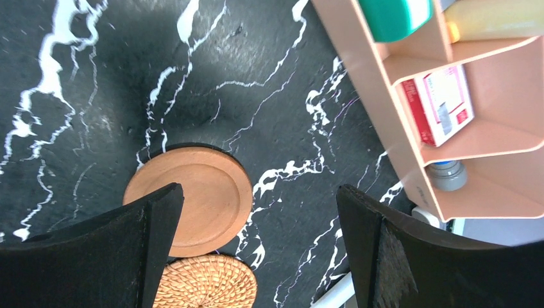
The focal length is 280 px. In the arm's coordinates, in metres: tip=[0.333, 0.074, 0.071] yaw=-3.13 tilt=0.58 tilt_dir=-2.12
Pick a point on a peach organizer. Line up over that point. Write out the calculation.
Peach organizer: at (497, 144)
Going straight down, the gripper lands at: (233, 151)
Gap right in the image ~ 0.175 m
Gap up in the image ~ 0.007 m
Image right, in the arm's axes = (cos(yaw), sin(yaw)) = (cos(-3.13), sin(-3.13)) = (-1.000, -0.012)
Image up, in the arm's axes = (-sin(yaw), cos(yaw)) = (0.012, -1.000)
Move = gap right * image right + gap up * image up = 0.175 * (-1.000, -0.012) + 0.007 * (0.012, -1.000) = (-0.175, -0.009) m
New position = tip + move = (0.333, 0.074) + (-0.175, -0.009) = (0.158, 0.065) m
Distance to move = sqrt((-0.175)**2 + (-0.009)**2) = 0.175 m
Lined up before the move (within 0.02 m)? 0.175 >= 0.02, so no
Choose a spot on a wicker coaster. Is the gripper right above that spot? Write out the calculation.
Wicker coaster: at (206, 282)
Going straight down, the gripper lands at: (233, 151)
Gap right in the image ~ -0.029 m
Gap up in the image ~ -0.114 m
Image right, in the arm's axes = (cos(yaw), sin(yaw)) = (cos(-3.13), sin(-3.13)) = (-1.000, -0.012)
Image up, in the arm's axes = (-sin(yaw), cos(yaw)) = (0.012, -1.000)
Move = gap right * image right + gap up * image up = -0.029 * (-1.000, -0.012) + (-0.114) * (0.012, -1.000) = (0.028, 0.114) m
New position = tip + move = (0.333, 0.074) + (0.028, 0.114) = (0.361, 0.188) m
Distance to move = sqrt(0.028**2 + 0.114**2) = 0.117 m
Lined up (within 0.02 m)? 0.117 >= 0.02, so no
